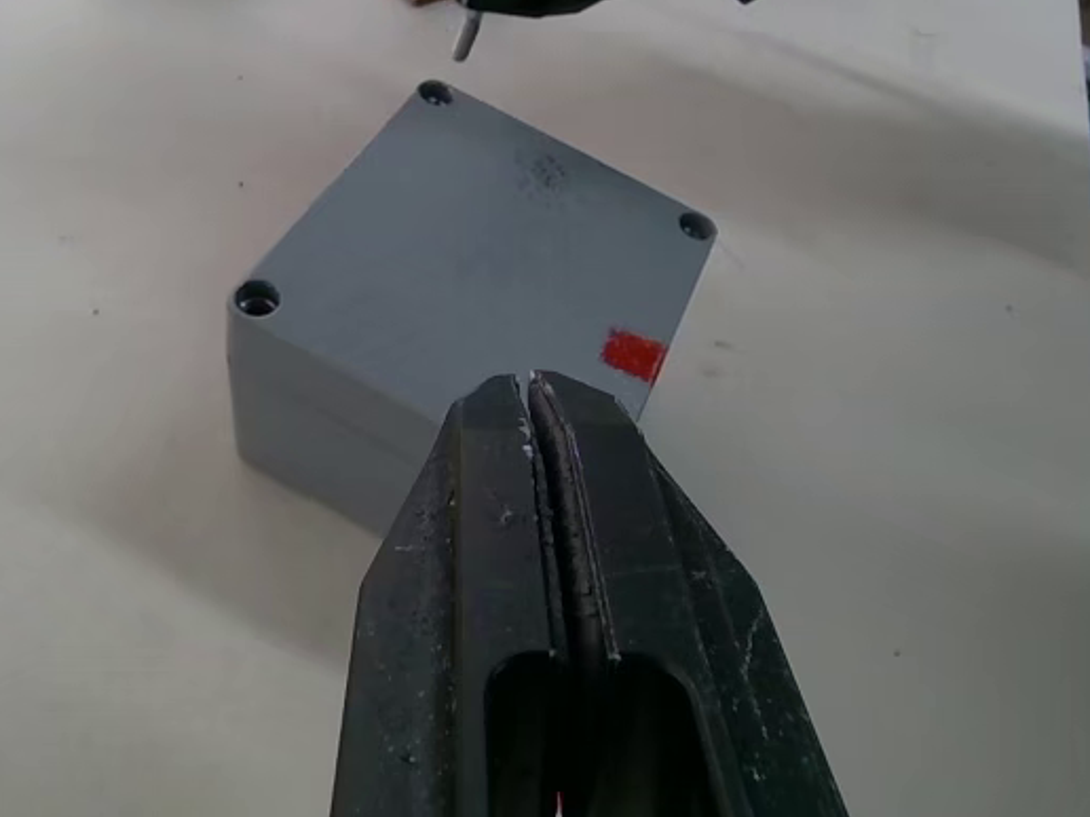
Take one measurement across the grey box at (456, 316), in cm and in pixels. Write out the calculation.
True size ≈ 9.1 cm
Edges: (353, 516), (549, 138)
Size in pixels = √((549 - 353)² + (516 - 138)²) = 426 px
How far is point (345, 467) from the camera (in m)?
0.16
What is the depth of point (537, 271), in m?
0.16
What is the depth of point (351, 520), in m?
0.18
